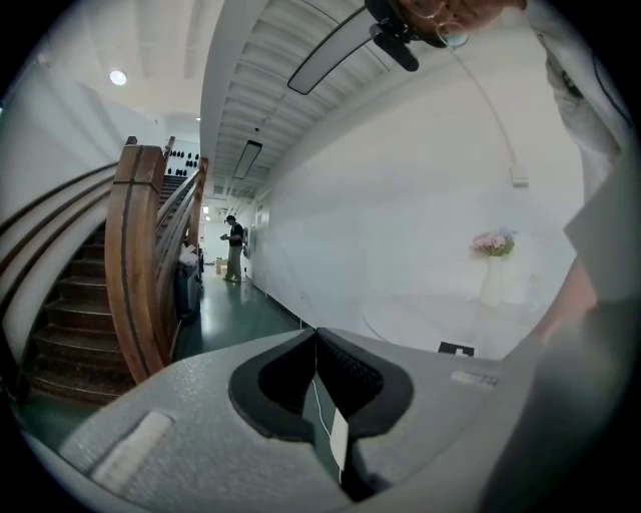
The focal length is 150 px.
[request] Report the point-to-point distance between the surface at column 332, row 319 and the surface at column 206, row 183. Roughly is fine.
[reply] 4.0 m
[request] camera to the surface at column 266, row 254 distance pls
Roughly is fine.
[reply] 2.8 m
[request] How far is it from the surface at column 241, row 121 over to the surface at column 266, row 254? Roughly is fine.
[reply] 2.2 m
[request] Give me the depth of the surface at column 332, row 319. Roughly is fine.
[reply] 1.4 m
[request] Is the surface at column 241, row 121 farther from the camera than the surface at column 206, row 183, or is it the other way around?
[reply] the surface at column 206, row 183
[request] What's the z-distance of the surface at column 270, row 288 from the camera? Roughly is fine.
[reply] 2.6 m
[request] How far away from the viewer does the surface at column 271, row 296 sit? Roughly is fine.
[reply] 2.6 m
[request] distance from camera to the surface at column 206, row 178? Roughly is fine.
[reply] 2.7 m
